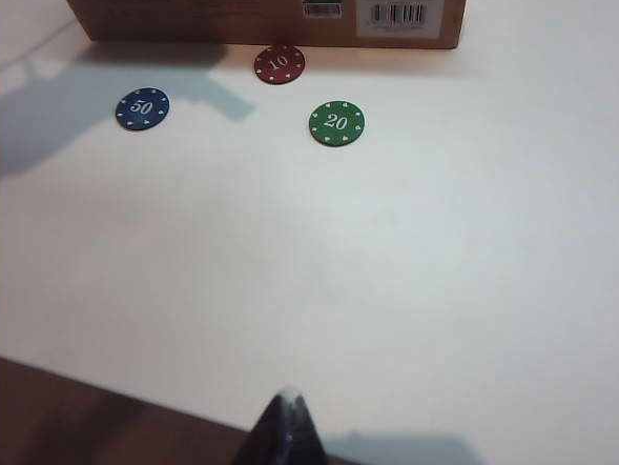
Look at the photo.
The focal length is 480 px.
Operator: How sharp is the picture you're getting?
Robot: Slightly soft and grainy.
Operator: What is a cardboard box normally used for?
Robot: It is normally used for storing or shipping things.
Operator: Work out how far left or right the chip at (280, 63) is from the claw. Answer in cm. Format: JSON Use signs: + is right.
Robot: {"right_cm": -3.7}
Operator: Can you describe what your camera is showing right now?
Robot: I see several round, numbered poker-style chips lying on a white table in front of a brown cardboard box, with a dark pointed gripper tip at the bottom of the view.
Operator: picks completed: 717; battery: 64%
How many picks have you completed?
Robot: I have completed 717 picks.
